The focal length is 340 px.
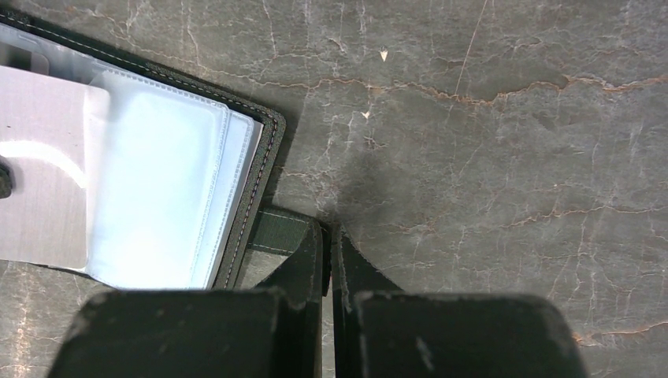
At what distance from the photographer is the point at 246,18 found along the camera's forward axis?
0.129m

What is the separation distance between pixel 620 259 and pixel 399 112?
5.22 inches

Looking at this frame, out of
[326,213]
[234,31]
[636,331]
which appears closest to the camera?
[234,31]

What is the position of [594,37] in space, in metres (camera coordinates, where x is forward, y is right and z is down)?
(0.135, 0.105, -0.061)

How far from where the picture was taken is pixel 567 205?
0.155 m

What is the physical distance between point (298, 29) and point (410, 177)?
7.6 cm

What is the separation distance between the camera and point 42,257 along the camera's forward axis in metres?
0.144

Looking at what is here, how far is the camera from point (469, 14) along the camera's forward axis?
0.429ft

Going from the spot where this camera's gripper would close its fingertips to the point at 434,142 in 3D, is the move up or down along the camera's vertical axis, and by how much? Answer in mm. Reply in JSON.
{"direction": "up", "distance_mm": 37}

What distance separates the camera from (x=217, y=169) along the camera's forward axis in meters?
0.134

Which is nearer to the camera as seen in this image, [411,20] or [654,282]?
[411,20]

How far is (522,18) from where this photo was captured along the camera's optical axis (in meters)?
0.132

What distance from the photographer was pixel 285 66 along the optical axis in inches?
5.28

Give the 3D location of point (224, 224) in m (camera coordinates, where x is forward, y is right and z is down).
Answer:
(0.142, -0.045, 0.014)

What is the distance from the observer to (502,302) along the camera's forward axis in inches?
1.33

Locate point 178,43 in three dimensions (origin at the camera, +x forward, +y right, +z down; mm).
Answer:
(130, -59, -57)

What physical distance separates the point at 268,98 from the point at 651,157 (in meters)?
0.169

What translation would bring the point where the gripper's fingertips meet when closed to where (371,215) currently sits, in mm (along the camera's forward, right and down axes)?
(4, 19, -5)

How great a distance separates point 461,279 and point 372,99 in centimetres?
9.6

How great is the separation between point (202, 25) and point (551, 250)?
183mm

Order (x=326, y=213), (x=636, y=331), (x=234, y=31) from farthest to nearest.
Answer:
(x=636, y=331), (x=326, y=213), (x=234, y=31)

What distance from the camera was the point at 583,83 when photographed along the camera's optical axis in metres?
0.140

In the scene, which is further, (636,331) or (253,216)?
(636,331)

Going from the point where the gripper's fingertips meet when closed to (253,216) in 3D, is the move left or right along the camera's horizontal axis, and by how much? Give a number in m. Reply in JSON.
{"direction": "left", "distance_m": 0.032}

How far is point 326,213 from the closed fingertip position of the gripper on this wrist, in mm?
7

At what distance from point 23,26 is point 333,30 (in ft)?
0.378

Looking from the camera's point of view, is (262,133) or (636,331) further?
(636,331)
